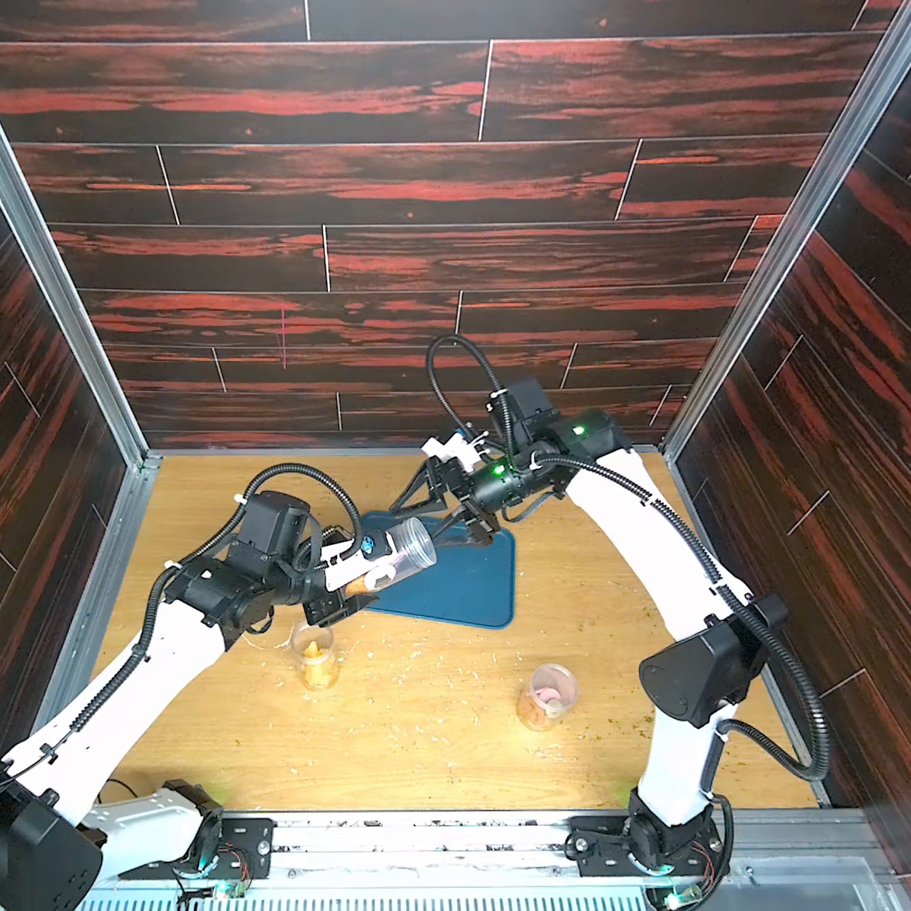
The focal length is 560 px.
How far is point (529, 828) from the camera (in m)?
0.782
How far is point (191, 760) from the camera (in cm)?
83.3
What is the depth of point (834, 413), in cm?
80.6
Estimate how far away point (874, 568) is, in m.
0.744
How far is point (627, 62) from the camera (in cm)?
71.1
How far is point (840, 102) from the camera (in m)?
0.757
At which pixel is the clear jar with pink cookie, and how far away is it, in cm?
(551, 697), 83.7 cm
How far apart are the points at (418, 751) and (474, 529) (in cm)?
38.1
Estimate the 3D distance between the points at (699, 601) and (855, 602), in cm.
49.1
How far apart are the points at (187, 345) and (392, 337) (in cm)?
37.7
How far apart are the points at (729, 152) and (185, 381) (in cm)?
96.6
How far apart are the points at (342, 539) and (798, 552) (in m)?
0.731
